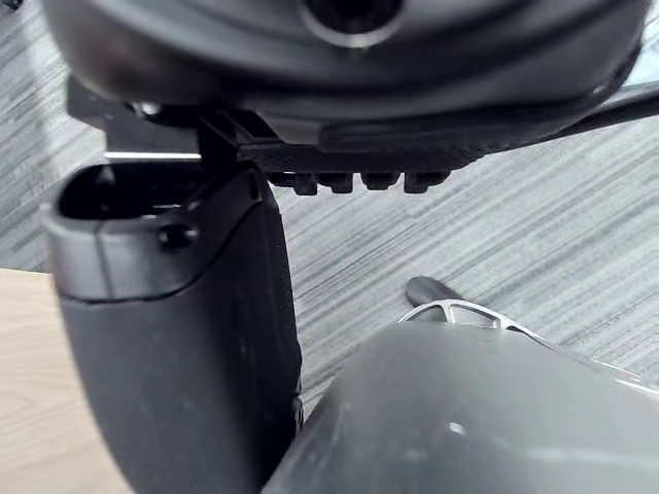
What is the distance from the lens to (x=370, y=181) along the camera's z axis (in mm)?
105

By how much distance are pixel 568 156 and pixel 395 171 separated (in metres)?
0.614

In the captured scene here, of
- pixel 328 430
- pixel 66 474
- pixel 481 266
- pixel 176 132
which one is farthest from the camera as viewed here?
pixel 481 266

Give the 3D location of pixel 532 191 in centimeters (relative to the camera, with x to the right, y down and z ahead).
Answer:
(34.5, -10.5, 54.7)

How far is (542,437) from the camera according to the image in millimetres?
76

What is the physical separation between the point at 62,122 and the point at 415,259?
96.4 centimetres

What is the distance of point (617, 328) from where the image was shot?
0.492 metres

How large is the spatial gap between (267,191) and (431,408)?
2.37 inches

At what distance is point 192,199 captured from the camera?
0.046 meters

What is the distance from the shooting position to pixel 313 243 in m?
0.622

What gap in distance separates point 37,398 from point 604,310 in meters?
0.846

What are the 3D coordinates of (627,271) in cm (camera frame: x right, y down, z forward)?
(46.9, 3.1, 49.8)

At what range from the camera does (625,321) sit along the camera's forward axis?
0.491 m

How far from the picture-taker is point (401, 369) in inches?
3.30

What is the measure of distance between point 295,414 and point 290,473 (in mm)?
11

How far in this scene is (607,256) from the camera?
19.98 inches

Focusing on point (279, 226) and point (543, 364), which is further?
point (543, 364)

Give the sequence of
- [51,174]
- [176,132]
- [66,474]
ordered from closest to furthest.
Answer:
1. [176,132]
2. [66,474]
3. [51,174]

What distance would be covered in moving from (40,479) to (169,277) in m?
0.544

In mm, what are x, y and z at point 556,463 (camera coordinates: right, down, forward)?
(54, 52, 76)

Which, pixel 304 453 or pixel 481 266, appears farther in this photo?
pixel 481 266

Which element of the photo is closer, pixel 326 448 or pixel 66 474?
pixel 326 448

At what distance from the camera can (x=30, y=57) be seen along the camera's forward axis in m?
0.875
